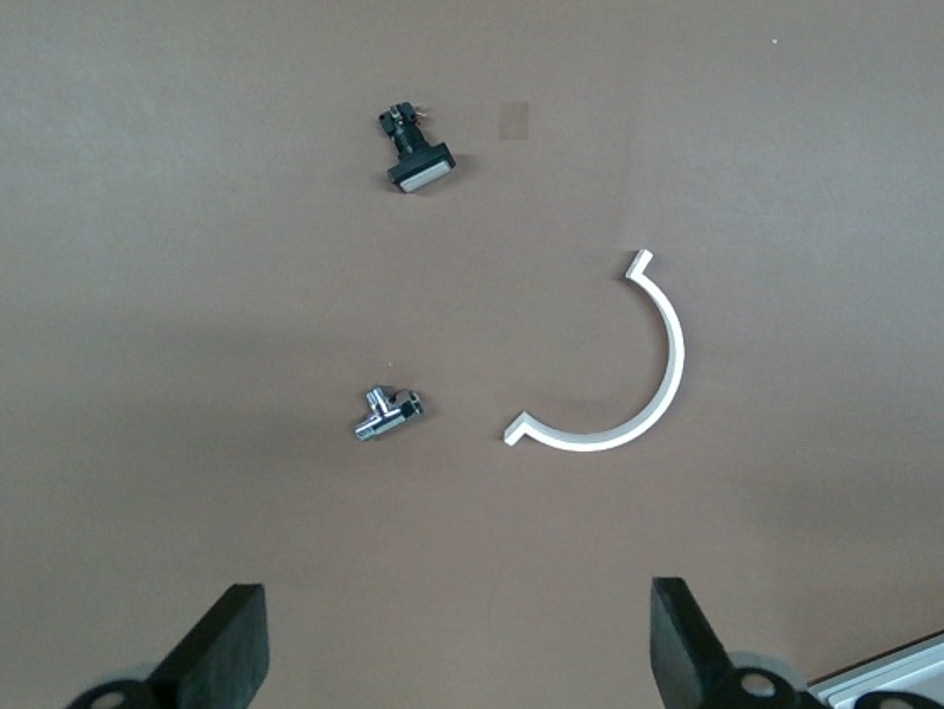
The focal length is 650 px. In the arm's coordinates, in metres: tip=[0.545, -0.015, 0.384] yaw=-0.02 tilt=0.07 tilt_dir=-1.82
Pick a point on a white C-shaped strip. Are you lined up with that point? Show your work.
White C-shaped strip: pixel (525, 425)
Where the gripper would land: (499, 349)
Offset right in the image ≈ 0.021 m
Offset up in the image ≈ -0.063 m
Image right, in the arm's axes = (cos(yaw), sin(yaw)) = (cos(-0.02), sin(-0.02)) = (1.000, -0.020)
Image up, in the arm's axes = (-sin(yaw), cos(yaw)) = (0.020, 1.000)
Move = offset right · image right + offset up · image up = 0.021 · (1.000, -0.020) + (-0.063) · (0.020, 1.000) = (0.020, -0.063) m
Target = tip + move = (0.545, -0.015) + (0.020, -0.063) = (0.565, -0.078) m
Length of the move = √(0.020² + (-0.063)²) = 0.066 m
Lined up (within 0.02 m)? 0.066 ≥ 0.02, so no
